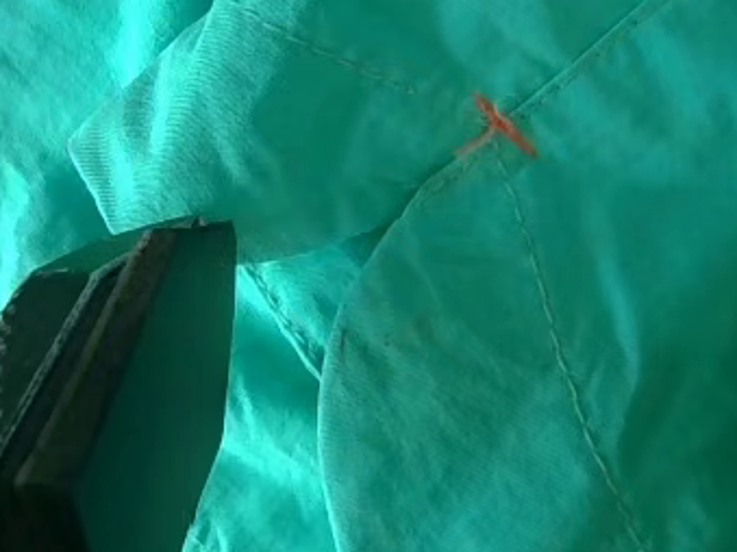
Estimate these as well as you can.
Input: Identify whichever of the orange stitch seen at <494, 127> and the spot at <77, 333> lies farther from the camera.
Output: the orange stitch seen at <494, 127>
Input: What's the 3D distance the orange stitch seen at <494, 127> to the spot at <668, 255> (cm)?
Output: around 2.5 centimetres
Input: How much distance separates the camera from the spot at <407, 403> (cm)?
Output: around 10.0 centimetres
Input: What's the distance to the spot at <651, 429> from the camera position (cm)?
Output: around 9.7 centimetres
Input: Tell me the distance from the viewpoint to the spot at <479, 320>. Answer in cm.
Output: around 9.9 centimetres
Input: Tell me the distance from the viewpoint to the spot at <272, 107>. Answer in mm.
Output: around 98 millimetres
